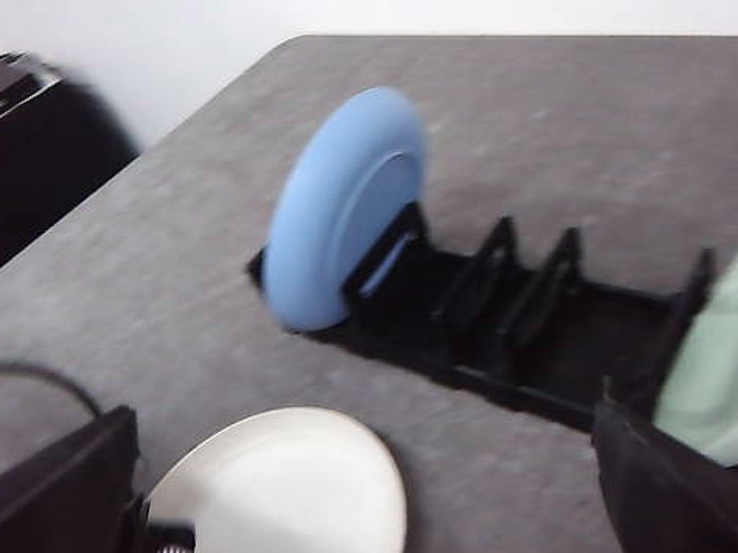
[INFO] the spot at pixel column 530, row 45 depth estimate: 837 millimetres
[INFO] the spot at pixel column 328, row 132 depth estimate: 462 millimetres
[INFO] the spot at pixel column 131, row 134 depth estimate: 1791 millimetres
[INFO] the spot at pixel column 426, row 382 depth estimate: 527 millimetres
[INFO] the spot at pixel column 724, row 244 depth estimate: 524 millimetres
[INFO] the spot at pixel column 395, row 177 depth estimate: 523 millimetres
